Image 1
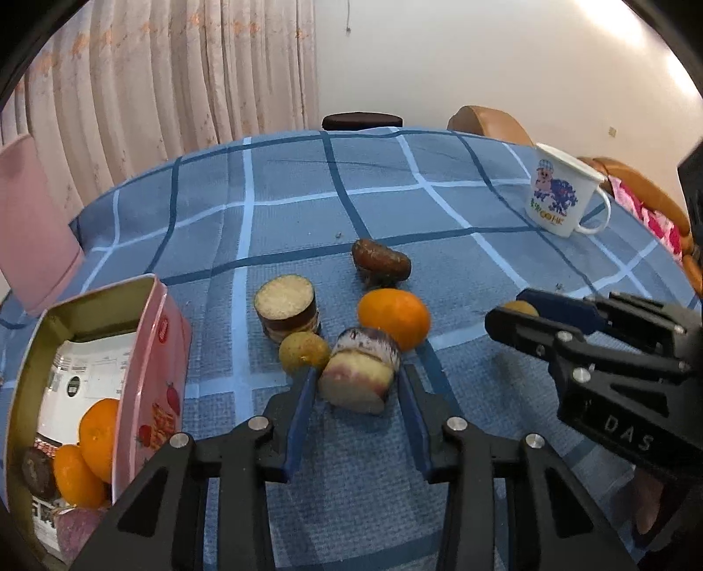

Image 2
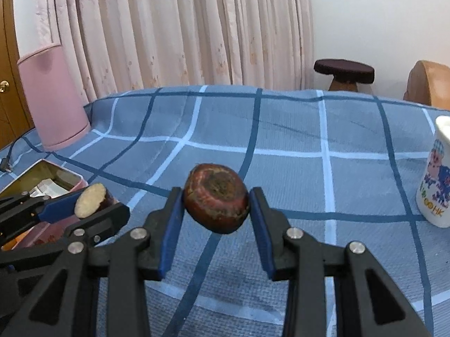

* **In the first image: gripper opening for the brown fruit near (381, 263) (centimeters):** 4
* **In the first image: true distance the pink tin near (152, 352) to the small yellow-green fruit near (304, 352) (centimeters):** 8
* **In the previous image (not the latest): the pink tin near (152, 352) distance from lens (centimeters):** 11
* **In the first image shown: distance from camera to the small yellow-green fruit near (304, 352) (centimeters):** 13
